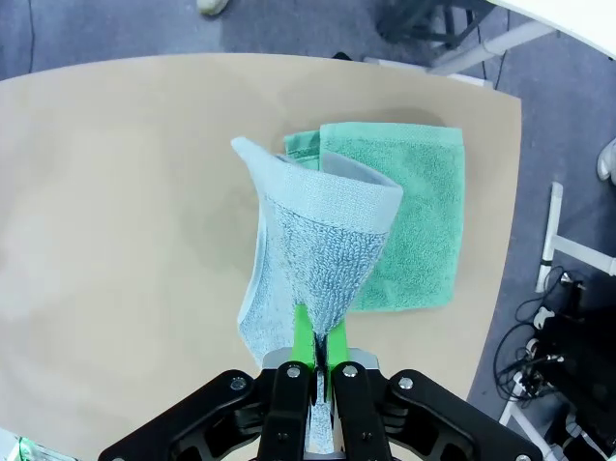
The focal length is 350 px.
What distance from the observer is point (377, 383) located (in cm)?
10.0

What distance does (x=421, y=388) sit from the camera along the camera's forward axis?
9.2 centimetres

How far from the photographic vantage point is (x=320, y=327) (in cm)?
13.0

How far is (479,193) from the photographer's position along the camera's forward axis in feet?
1.17

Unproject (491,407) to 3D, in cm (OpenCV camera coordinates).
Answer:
(96.9, 92.6, 150.2)

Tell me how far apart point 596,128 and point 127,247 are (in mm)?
1898

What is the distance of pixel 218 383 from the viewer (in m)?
0.10

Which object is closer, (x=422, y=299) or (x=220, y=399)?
(x=220, y=399)

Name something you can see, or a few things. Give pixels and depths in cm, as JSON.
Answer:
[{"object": "grey-blue towel", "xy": [317, 259], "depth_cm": 12.5}, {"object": "green towel", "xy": [409, 226], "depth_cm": 33.1}]

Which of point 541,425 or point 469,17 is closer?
point 469,17

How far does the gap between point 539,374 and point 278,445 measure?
185.9 centimetres

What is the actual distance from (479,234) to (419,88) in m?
0.17

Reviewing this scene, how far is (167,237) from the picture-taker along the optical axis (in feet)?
1.15

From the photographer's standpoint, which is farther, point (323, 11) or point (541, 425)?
point (541, 425)

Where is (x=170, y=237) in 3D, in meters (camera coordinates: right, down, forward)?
(-0.144, 0.007, 0.350)

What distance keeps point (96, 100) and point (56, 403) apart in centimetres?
44.2

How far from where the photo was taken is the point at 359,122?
320mm

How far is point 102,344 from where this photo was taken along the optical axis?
0.37 metres
